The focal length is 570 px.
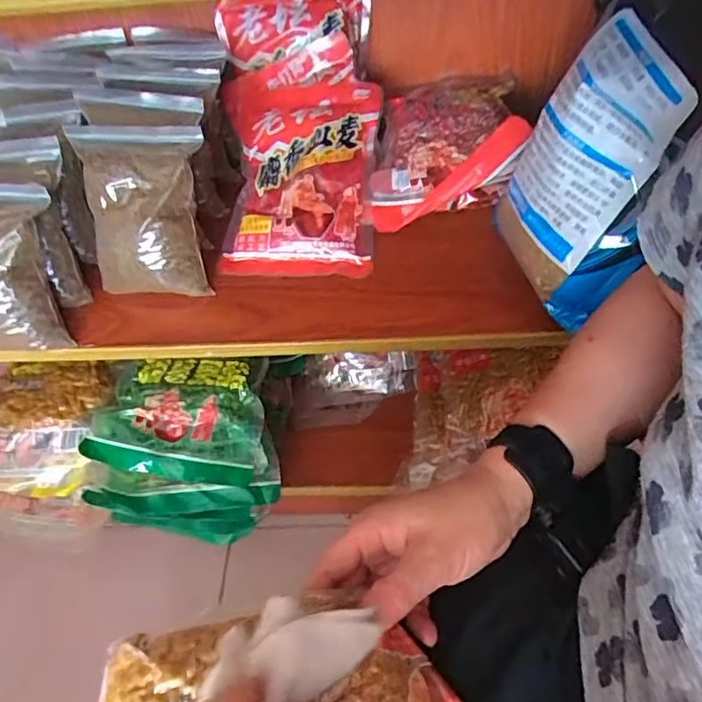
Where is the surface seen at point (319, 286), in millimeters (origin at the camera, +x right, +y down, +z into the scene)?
(-34, -69, 602)

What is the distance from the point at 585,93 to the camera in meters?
0.450

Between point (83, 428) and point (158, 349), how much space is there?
0.223m

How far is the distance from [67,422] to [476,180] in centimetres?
57.1

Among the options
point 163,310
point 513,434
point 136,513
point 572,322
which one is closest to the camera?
point 513,434

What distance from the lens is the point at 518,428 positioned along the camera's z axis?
0.371 meters

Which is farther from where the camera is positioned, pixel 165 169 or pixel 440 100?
pixel 440 100

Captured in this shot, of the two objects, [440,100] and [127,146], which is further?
[440,100]

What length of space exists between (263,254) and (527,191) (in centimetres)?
28.6

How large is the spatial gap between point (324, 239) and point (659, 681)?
0.484m

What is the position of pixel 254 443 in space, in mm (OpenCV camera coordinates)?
(-116, 112, 685)

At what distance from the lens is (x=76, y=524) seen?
750 millimetres

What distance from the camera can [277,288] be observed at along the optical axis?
0.592 m

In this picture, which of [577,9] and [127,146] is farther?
[577,9]

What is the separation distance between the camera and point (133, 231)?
56.0 centimetres

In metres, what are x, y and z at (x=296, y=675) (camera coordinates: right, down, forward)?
(-0.025, 0.150, 0.261)

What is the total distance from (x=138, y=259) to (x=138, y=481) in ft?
0.961

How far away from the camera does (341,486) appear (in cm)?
78.8

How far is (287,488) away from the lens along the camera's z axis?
2.583 feet

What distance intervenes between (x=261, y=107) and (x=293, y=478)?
0.482 m

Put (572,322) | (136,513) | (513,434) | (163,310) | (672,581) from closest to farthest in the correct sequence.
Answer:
(672,581) < (513,434) < (572,322) < (163,310) < (136,513)

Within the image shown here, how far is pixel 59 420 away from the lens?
71.4 centimetres

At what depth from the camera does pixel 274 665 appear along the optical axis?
0.263 m
